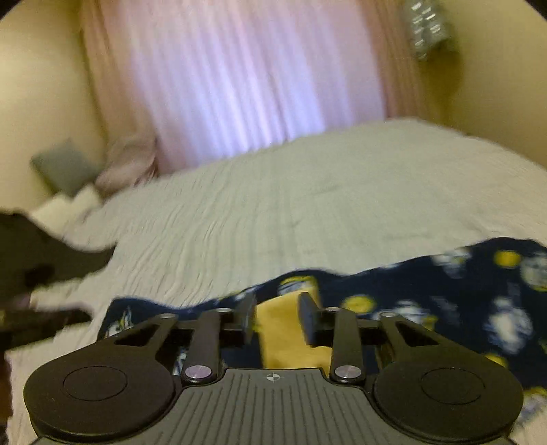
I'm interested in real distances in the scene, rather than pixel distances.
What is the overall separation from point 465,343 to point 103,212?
1453 mm

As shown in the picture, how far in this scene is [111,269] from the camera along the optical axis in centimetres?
52.3

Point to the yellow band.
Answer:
[283, 328]

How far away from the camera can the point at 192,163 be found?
1847 millimetres

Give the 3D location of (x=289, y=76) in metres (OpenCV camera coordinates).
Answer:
(0.087, -1.166, 1.592)

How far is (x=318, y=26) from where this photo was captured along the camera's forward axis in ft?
4.569

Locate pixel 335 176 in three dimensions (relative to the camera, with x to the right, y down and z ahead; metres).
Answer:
(0.156, -0.165, 0.660)

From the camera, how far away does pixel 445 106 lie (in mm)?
1669

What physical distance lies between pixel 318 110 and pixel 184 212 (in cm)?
144.4

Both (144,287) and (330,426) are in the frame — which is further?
(144,287)

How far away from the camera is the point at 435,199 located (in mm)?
430

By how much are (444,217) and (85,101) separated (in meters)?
2.416

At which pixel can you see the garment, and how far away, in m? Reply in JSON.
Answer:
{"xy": [444, 294], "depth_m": 0.211}

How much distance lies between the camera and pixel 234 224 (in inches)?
21.75

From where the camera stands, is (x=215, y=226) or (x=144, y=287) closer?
(x=144, y=287)

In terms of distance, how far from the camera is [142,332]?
0.255 ft

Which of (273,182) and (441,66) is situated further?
(441,66)

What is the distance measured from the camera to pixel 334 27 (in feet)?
4.580

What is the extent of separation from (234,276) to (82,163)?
1.598m
